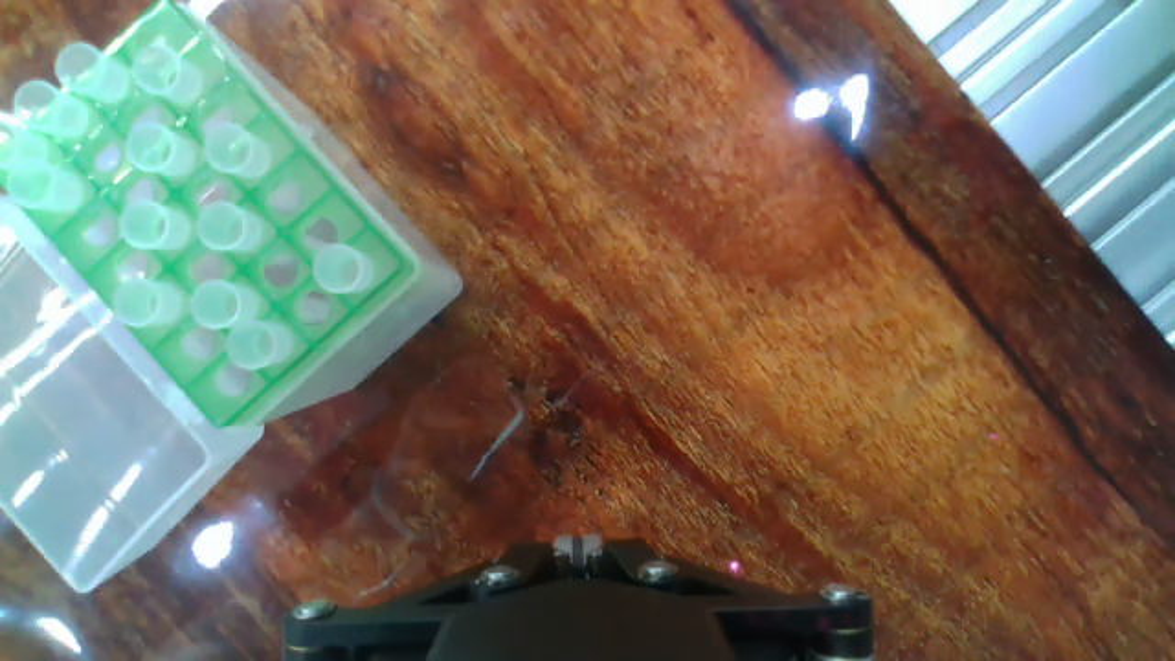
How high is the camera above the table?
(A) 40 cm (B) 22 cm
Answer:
A
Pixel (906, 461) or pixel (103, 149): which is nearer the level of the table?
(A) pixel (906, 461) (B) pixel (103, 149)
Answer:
A
